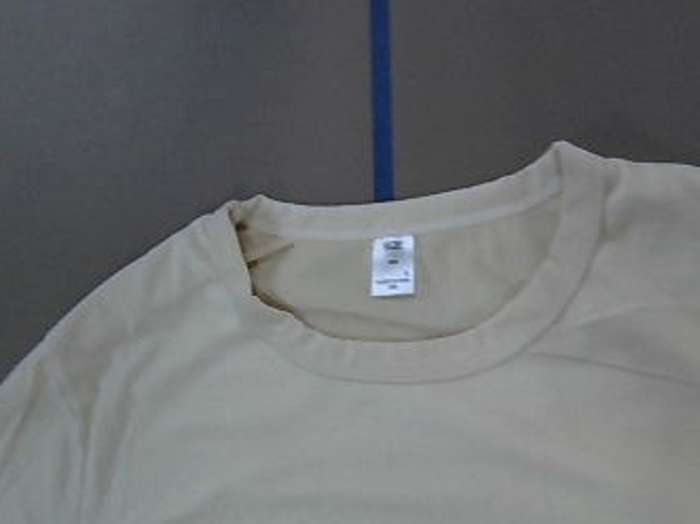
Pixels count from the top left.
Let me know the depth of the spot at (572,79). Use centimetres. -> 39.4 cm or so.
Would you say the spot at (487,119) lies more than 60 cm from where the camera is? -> no
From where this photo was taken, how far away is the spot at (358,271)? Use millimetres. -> Somewhere near 437 mm.
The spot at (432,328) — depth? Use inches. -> Close to 16.3 in.
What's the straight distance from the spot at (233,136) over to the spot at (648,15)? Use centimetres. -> ~20.4 cm
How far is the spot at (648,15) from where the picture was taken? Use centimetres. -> The spot at (648,15) sits about 38.0 cm away.
